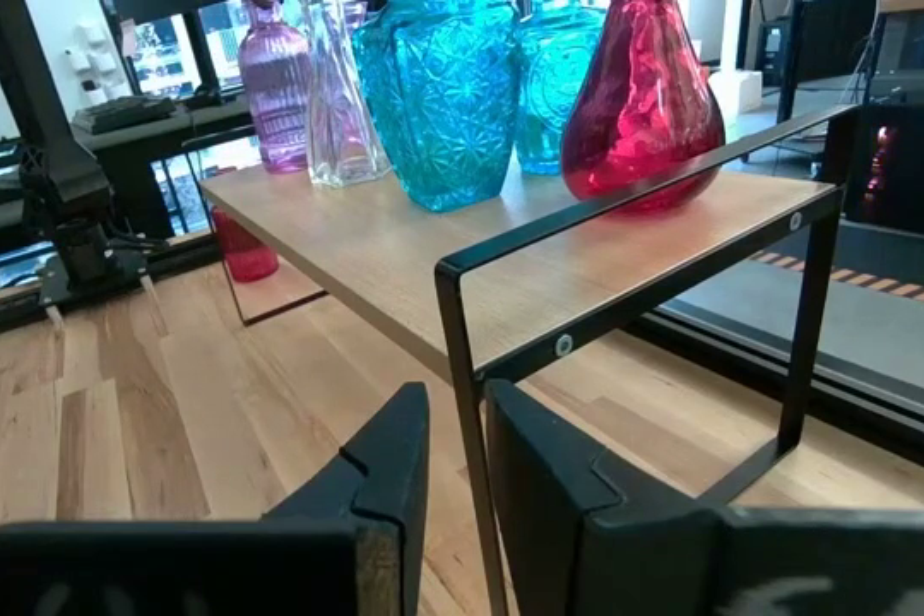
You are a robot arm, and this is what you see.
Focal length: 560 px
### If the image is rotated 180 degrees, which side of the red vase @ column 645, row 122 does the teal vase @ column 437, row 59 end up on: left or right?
Right

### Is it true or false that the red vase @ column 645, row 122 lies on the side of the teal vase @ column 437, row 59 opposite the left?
True

